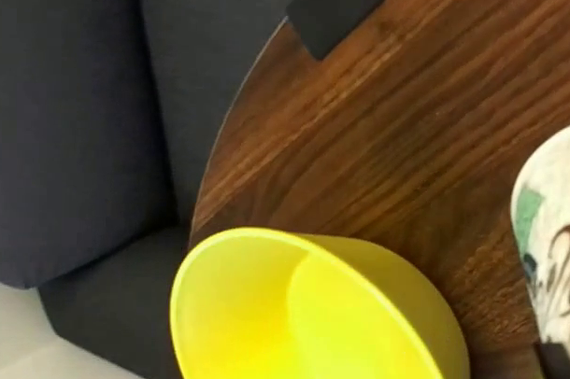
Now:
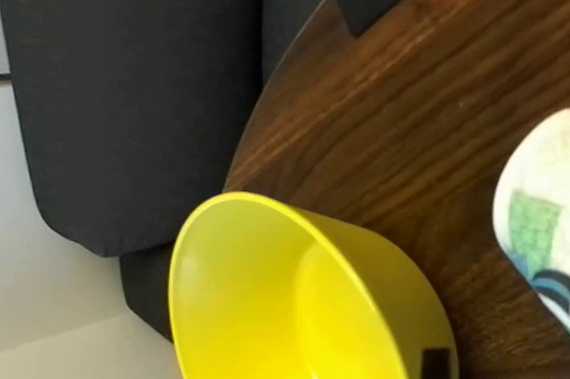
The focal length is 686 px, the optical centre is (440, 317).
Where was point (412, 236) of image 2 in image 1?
[404, 239]
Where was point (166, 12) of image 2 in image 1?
[42, 23]
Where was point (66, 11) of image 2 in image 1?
out of view
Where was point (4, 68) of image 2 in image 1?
out of view
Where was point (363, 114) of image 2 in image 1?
[337, 131]
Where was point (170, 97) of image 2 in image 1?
[63, 112]
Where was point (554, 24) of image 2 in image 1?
[522, 33]
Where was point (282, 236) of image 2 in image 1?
[275, 258]
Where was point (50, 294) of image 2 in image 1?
out of view
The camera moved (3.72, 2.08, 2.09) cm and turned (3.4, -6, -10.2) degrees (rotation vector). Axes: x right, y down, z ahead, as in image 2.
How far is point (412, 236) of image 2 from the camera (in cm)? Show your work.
Match in image 1: (404, 239)
Lens distortion: small
With the camera's turn undone = (404, 239) rotated by (-3.4, 6, 10.2) degrees = (486, 281)
Shift in x = 486 - 412 = 74 px
Pixels from centre = 486 - 440 = 46 px
Depth = (focal length * move right - pixels from centre * move ahead) / shift = (686 * 3.72 - 46 * 2.09) / 74 = (2551.92 - 96.14) / 74 = 2455.78 / 74 = 33.2 cm
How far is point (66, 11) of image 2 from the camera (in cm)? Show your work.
Match in image 1: out of view, so can't triangulate
Estimated depth ≈ 120.5 cm
